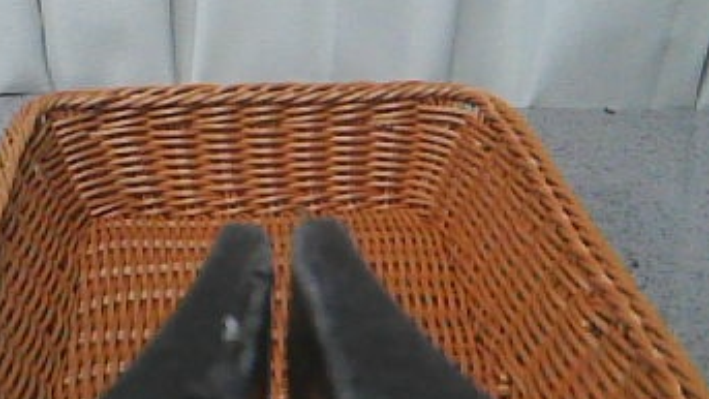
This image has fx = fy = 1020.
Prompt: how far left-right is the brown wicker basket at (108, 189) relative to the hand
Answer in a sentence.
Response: I need to move sideways to line up with the brown wicker basket at (108, 189), and the move is 7.8 cm left.

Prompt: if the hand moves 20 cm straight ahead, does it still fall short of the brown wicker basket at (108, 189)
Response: yes

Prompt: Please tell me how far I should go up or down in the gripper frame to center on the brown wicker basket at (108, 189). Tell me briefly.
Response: It's 16.6 cm down in the gripper's frame.

